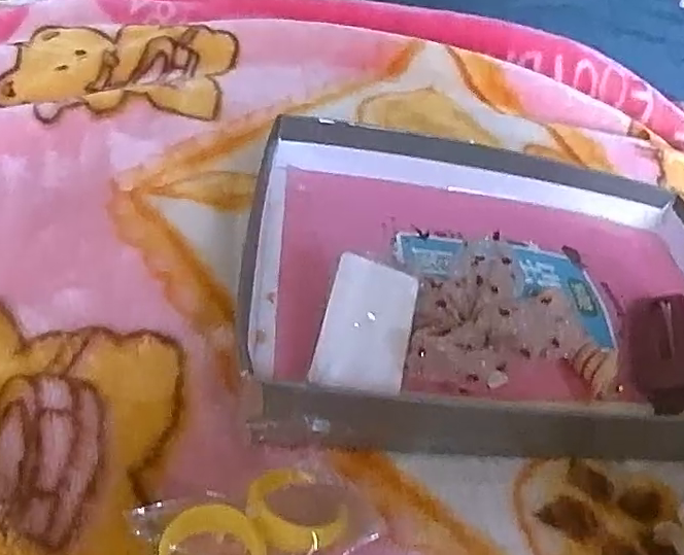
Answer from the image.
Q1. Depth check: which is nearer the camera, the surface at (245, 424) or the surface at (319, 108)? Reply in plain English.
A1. Looks like the surface at (245, 424).

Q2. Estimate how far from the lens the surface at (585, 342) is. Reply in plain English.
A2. About 279 millimetres from the camera.

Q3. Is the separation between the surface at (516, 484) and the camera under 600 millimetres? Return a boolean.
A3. True

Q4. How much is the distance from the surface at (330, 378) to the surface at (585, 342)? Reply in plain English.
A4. Straight line: 120 millimetres.

